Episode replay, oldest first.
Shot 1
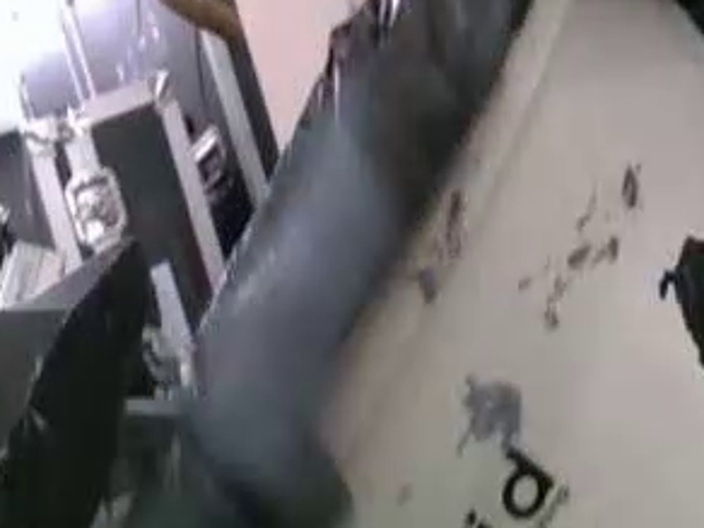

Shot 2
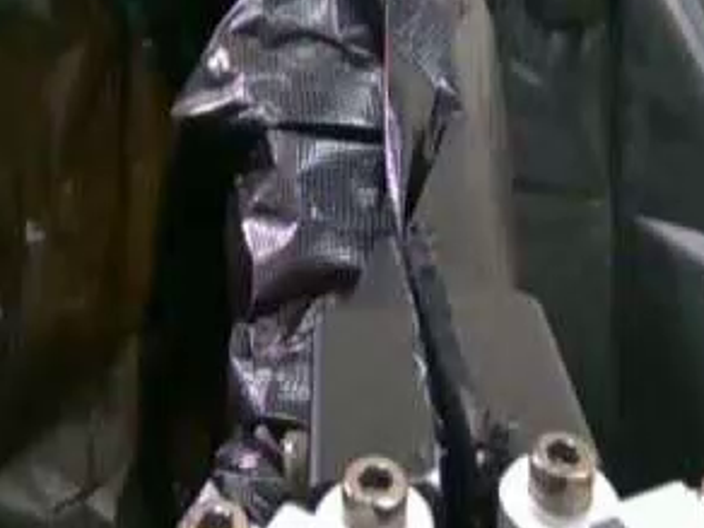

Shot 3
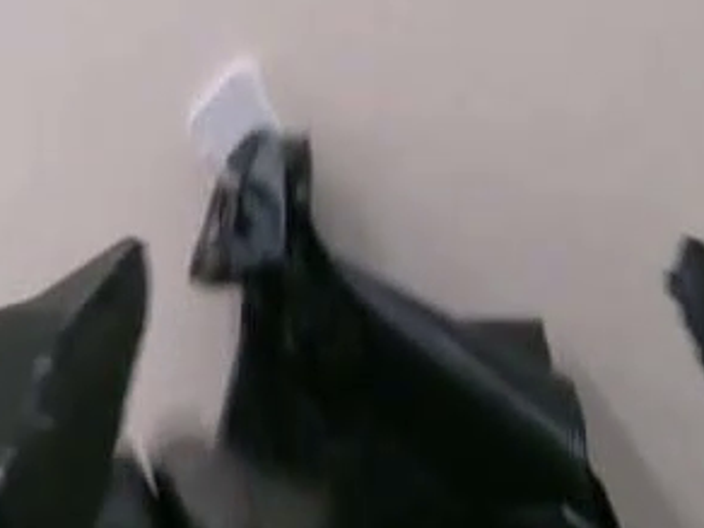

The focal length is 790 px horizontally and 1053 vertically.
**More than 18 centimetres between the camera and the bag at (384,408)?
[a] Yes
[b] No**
a

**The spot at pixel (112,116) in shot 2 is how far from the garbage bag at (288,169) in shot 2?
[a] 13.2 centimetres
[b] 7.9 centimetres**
a

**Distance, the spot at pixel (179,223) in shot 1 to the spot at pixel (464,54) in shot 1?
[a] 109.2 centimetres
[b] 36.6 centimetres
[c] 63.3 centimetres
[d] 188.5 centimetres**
a

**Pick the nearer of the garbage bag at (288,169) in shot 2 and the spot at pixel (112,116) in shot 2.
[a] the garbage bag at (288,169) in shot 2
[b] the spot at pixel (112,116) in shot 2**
a

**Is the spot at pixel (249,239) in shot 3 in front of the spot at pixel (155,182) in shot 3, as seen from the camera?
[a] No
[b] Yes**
b

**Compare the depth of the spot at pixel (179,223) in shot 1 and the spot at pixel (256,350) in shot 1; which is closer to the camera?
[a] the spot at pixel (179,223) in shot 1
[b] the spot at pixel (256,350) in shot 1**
b

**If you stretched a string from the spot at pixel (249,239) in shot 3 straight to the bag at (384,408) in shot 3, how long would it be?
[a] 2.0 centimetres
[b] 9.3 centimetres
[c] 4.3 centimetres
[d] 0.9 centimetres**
b

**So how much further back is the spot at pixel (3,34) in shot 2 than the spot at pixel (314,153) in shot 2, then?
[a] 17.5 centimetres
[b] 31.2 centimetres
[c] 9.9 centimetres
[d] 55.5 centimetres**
c

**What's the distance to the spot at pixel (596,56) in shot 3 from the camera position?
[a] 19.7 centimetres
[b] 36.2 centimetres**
b

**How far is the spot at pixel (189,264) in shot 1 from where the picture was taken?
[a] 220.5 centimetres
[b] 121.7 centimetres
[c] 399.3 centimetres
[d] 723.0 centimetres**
b

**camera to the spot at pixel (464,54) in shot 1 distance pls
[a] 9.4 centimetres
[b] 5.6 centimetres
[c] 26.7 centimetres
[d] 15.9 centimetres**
d

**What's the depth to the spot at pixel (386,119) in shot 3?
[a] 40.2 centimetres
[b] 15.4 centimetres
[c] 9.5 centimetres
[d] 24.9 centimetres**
a

